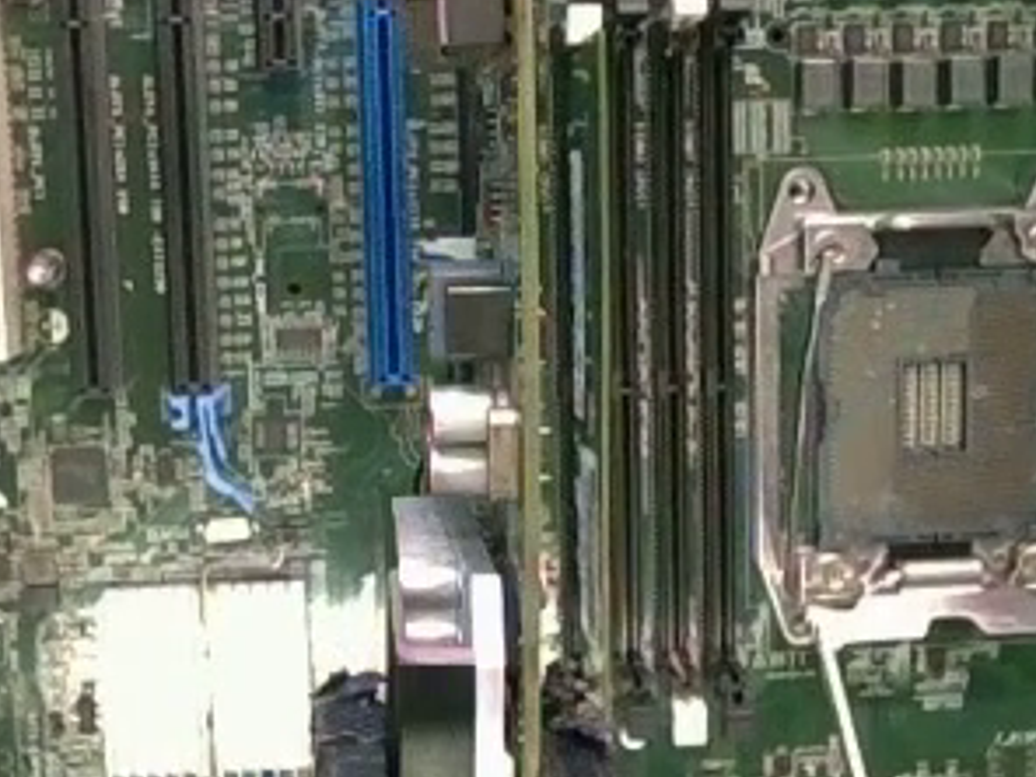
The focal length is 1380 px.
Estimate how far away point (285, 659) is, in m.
0.294
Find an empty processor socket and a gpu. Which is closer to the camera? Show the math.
Empty processor socket: at (932, 386), depth ~ 29.4 cm
Gpu: at (453, 687), depth ~ 13.4 cm
Comparison: 13.4 < 29.4
Closer to the camera: gpu
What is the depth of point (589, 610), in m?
0.294
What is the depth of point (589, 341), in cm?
29.0
